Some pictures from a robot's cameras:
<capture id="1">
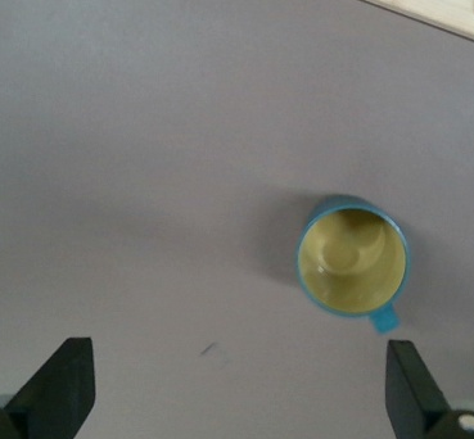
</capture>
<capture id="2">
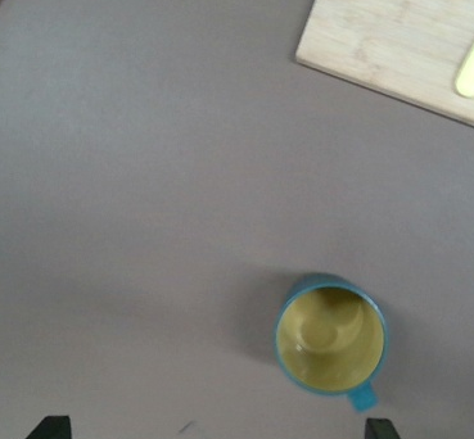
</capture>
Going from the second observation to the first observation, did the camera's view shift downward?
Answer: yes
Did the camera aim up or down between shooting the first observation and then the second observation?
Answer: up
